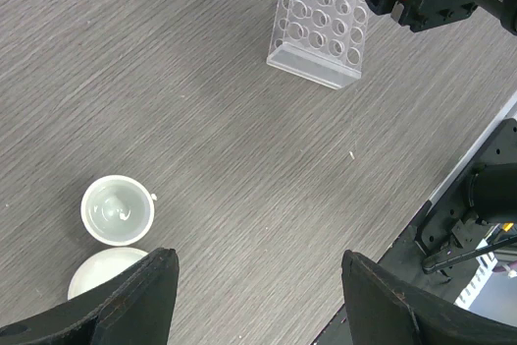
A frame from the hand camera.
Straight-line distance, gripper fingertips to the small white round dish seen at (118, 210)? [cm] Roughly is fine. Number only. 15
